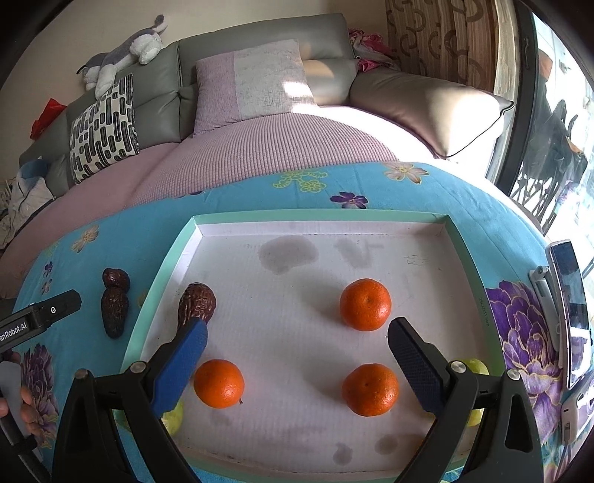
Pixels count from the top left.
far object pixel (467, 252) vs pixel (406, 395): pixel (467, 252)
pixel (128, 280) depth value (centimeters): 22.0
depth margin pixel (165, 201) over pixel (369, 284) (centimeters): 18.2
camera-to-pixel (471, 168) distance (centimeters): 39.9
